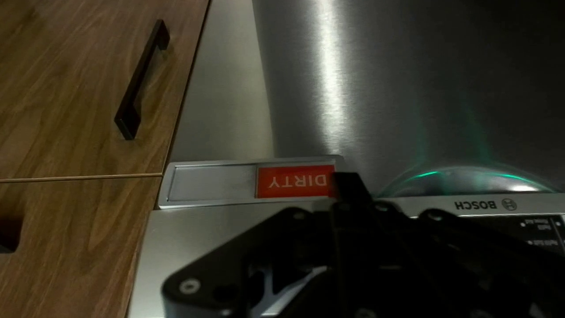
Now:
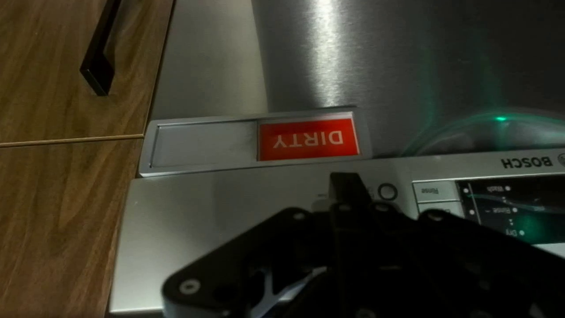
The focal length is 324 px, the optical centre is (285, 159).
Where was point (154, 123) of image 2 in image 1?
[172, 165]
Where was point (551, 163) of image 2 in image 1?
[495, 206]
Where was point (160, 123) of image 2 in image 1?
[177, 164]
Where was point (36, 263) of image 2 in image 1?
[68, 279]
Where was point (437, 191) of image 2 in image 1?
hidden
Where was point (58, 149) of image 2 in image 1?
[90, 183]
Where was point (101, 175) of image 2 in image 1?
[125, 206]
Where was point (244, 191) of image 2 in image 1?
[243, 222]
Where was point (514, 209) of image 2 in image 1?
hidden
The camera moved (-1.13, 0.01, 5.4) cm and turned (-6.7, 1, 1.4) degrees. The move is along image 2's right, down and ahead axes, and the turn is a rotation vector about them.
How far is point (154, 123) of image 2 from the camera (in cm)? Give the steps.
Same point in image 1: (172, 165)
Lens distortion: small
Without the rotation = (172, 165) rotated by (6.7, -1, -1.4) degrees = (165, 130)
Shift in x = 165 - 154 = 11 px
Pixels from centre = 165 - 285 = -120 px
Depth = (focal length * move right - pixels from centre * move ahead) / shift = (324 * (-1.13) - (-120) * 5.4) / 11 = (-366.12 - (-648)) / 11 = 281.88 / 11 = 25.6 cm
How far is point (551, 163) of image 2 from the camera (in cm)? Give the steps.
Same point in image 1: (495, 206)
Lens distortion: small
Without the rotation = (495, 206) rotated by (6.7, -1, -1.4) degrees = (486, 163)
Shift in x = 486 - 551 = -65 px
Pixels from centre = 486 - 285 = 201 px
Depth = (focal length * move right - pixels from centre * move ahead) / shift = (324 * (-1.13) - 201 * 5.4) / (-65) = (-366.12 - 1085.4) / (-65) = -1451.52 / (-65) = 22.3 cm
